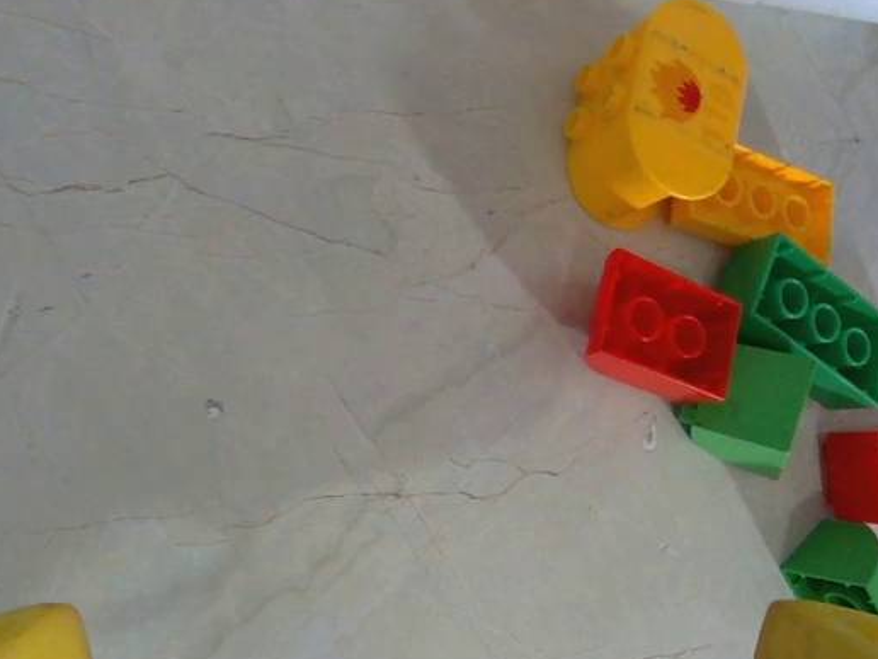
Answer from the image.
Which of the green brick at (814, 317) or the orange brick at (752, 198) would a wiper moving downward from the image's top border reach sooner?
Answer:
The orange brick
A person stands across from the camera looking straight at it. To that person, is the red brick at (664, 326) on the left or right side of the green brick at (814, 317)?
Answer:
Right
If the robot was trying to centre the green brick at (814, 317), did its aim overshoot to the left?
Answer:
Yes
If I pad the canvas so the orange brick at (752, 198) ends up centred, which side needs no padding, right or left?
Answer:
Left
